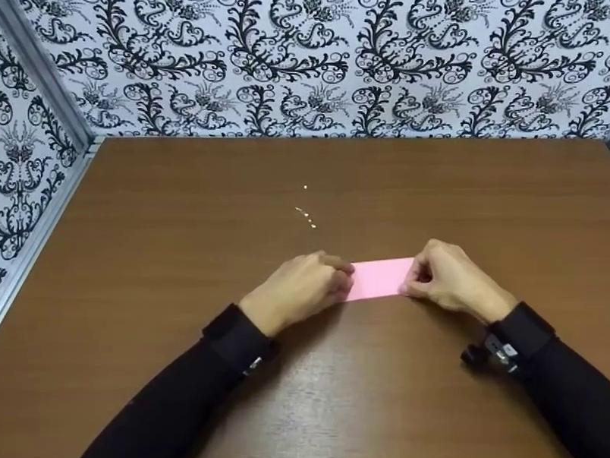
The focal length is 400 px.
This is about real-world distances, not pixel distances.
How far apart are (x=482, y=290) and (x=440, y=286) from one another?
0.199ft

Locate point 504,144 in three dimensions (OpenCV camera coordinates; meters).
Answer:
(0.449, -0.189, 0.857)

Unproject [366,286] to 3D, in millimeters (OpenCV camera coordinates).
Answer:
(99, 91, 636)

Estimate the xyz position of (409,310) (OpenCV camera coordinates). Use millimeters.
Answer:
(161, 124, 604)

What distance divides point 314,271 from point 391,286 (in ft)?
0.524

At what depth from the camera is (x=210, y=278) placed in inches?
28.50

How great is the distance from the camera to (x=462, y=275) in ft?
1.748

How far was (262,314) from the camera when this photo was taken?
19.62 inches

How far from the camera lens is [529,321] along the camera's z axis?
1.565 feet

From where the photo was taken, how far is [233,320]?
1.636ft

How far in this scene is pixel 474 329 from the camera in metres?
0.578

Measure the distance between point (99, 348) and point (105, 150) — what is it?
1.334 ft

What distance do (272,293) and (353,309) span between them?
159 mm

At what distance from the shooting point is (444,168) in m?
0.816

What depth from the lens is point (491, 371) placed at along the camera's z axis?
52.3cm

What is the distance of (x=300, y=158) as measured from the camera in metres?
0.853
